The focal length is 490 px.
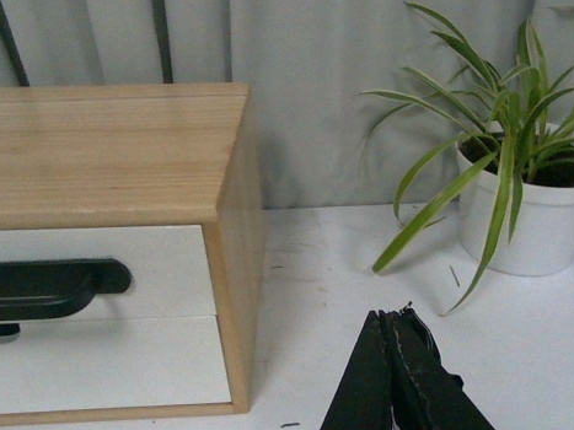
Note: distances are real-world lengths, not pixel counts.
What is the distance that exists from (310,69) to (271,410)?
37.4cm

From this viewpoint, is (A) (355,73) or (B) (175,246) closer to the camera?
(B) (175,246)

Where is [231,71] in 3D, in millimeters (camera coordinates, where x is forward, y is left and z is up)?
(568, 63, 165)

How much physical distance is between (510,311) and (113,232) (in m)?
0.40

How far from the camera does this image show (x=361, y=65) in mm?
569

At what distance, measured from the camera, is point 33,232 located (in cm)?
31.9

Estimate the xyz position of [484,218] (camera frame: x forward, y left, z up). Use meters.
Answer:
(0.530, -0.221, -0.003)

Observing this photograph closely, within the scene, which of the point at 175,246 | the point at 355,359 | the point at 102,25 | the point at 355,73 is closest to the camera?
the point at 355,359

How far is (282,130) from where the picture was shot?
0.62m

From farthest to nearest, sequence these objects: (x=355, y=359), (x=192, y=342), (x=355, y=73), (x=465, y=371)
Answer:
(x=355, y=73)
(x=465, y=371)
(x=192, y=342)
(x=355, y=359)

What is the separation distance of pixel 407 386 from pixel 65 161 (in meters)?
0.36

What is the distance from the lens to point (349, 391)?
0.07m

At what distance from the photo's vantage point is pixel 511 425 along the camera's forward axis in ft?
1.29

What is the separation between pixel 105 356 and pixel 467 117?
1.510 feet

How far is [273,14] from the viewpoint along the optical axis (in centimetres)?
53.4

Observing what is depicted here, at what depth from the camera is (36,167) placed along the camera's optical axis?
366 millimetres

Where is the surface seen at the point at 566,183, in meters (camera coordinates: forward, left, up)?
(0.531, -0.318, 0.036)

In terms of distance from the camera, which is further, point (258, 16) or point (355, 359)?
point (258, 16)

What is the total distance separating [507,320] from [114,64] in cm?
50.3

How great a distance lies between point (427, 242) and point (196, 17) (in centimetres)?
37.9

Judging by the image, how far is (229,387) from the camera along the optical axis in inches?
15.88

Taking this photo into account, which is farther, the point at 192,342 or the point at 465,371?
the point at 465,371

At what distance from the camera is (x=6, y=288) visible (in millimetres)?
319
